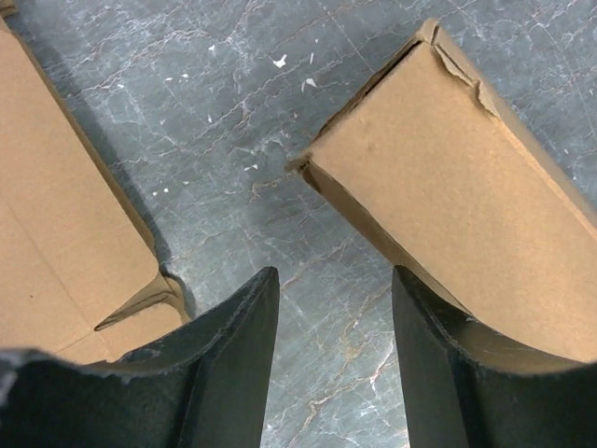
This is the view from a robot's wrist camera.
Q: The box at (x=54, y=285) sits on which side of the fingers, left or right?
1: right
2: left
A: 2
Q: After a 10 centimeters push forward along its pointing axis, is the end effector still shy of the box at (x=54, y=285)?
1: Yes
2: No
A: 2
